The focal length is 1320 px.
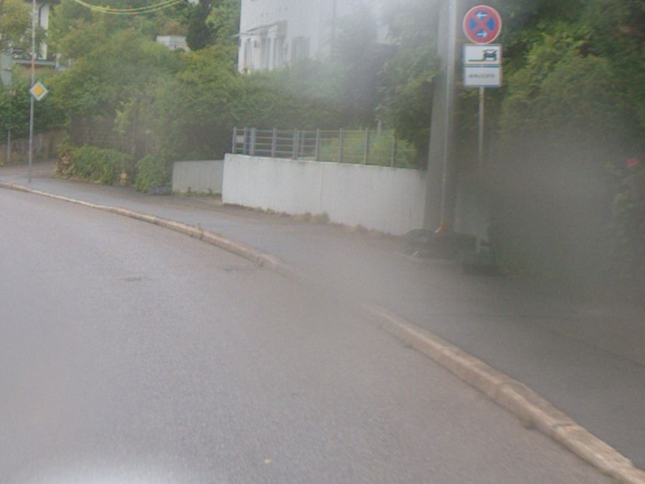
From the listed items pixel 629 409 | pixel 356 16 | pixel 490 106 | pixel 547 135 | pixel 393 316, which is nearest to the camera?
pixel 629 409

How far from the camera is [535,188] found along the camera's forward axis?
14.8 metres

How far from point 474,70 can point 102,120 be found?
26.7 metres

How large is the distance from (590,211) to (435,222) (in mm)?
3771

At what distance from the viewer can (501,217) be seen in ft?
53.0

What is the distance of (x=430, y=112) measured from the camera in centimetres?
1842

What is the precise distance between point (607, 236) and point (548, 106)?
1675 millimetres

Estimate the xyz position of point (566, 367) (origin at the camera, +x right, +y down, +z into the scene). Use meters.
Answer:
(1.55, 0.75, 8.58)

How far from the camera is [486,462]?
661 centimetres

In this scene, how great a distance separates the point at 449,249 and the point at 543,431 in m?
8.66

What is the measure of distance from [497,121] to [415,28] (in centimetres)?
161

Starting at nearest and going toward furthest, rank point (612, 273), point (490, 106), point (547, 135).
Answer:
1. point (612, 273)
2. point (547, 135)
3. point (490, 106)

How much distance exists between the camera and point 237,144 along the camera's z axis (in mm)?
28773

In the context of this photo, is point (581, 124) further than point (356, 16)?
No

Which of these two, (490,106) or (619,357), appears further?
(490,106)

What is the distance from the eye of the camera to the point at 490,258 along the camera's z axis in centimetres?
1483

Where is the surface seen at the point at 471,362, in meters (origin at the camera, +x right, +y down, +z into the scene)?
(0.99, 0.76, 9.01)

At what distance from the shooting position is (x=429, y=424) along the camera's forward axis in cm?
742

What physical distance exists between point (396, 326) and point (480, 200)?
6.22 m

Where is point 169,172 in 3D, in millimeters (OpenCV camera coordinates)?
(-3873, -1662, 33209)

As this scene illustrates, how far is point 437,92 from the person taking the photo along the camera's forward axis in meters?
17.4

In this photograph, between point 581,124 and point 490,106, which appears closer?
point 581,124

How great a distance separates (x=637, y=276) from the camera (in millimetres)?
12861
